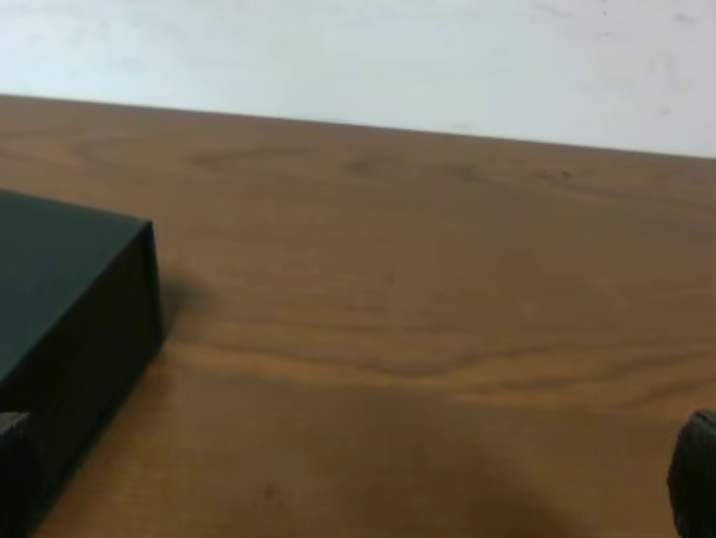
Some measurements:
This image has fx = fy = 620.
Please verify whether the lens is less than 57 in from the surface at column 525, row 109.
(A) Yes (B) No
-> A
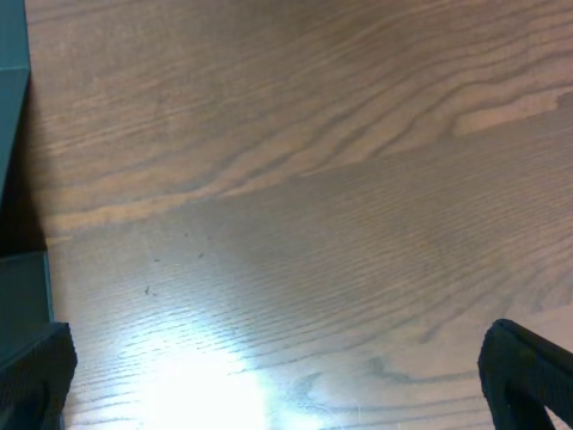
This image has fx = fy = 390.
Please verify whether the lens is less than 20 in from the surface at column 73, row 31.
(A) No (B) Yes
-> B
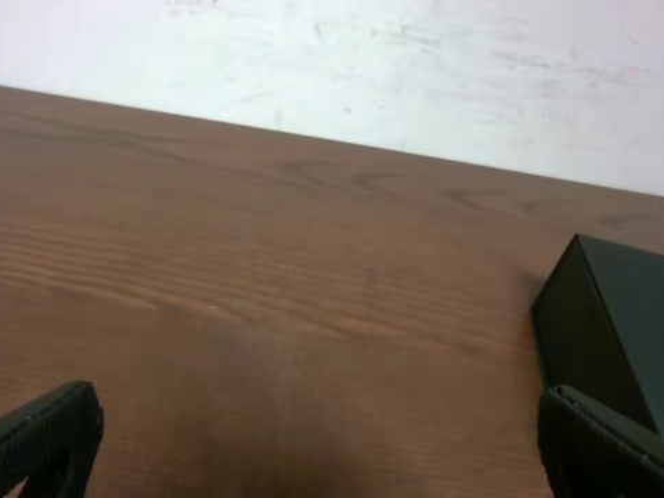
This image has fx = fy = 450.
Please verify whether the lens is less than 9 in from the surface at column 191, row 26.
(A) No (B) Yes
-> A
